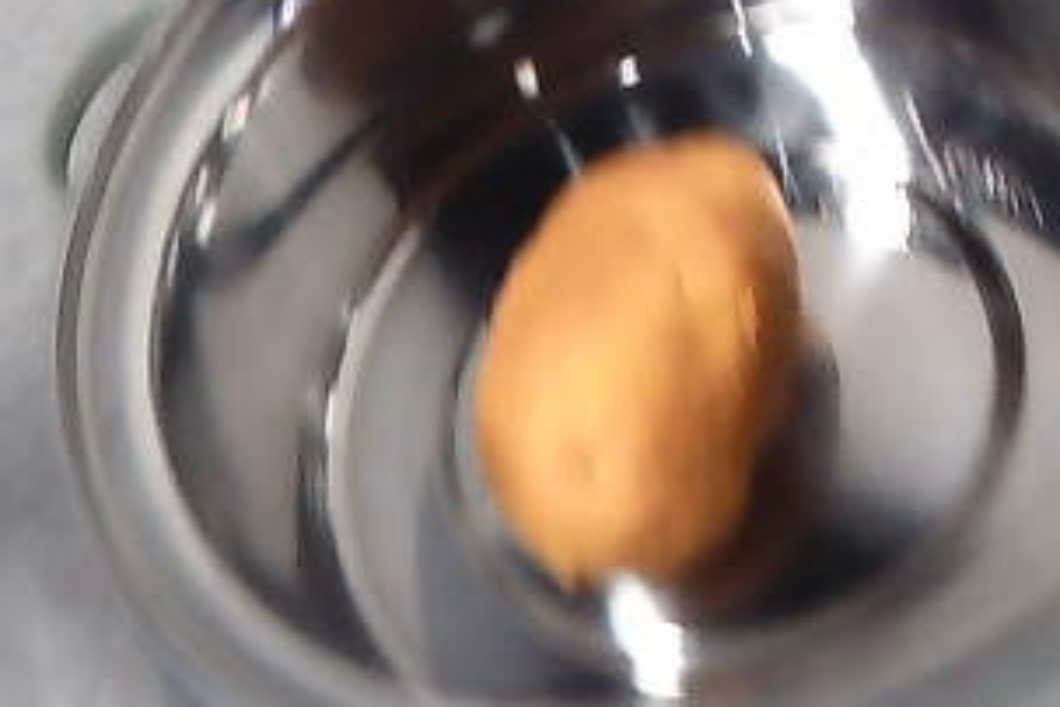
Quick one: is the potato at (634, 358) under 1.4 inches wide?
No.
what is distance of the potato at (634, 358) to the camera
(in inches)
It's about 12 inches away.
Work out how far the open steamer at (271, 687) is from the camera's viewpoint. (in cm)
Maybe 27 centimeters.
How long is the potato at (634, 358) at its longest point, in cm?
Roughly 10 centimeters.
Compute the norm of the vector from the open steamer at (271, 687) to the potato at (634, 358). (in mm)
Looks like 96 millimeters.
